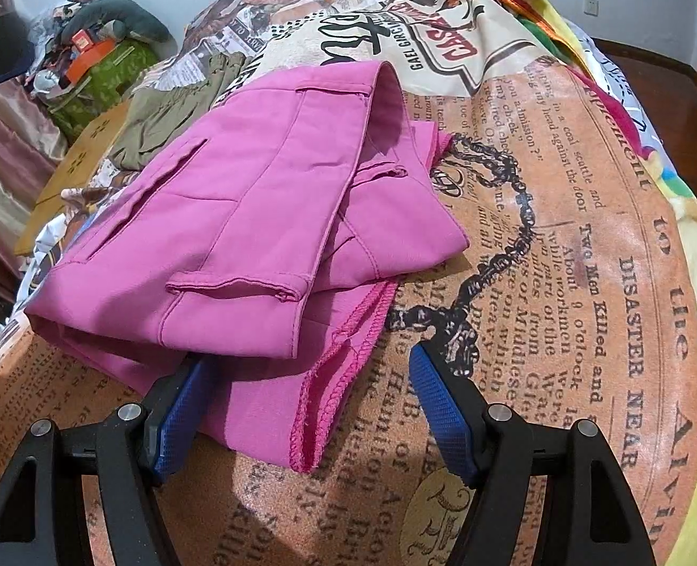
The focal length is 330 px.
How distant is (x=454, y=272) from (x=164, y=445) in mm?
129

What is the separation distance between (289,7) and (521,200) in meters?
0.628

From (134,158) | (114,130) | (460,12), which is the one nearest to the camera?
(460,12)

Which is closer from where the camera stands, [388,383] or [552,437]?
[552,437]

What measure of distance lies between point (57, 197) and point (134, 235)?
2.468 ft

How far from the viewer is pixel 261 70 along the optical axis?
30.1cm

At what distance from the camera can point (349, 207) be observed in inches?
6.09

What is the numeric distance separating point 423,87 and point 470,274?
8.50 inches

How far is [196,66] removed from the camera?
20.05 inches

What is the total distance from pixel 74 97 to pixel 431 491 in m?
1.912

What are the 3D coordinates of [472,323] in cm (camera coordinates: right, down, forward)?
(5.4, 1.8, 13.5)

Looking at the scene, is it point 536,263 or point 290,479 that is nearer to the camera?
point 290,479

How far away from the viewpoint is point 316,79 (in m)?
0.185

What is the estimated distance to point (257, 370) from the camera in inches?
4.56

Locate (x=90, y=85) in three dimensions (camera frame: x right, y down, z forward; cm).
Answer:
(-118.5, -92.7, 96.5)

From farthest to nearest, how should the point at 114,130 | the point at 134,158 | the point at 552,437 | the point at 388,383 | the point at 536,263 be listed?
the point at 114,130, the point at 134,158, the point at 536,263, the point at 388,383, the point at 552,437

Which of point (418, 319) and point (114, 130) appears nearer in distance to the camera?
point (418, 319)

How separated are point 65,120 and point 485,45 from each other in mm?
1999

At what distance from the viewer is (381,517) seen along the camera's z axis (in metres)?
0.083

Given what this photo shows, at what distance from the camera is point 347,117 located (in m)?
0.174

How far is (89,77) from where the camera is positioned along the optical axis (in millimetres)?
929

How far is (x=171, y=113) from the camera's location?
41.5 centimetres

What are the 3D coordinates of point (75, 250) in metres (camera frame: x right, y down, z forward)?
(-0.124, -0.013, 0.111)
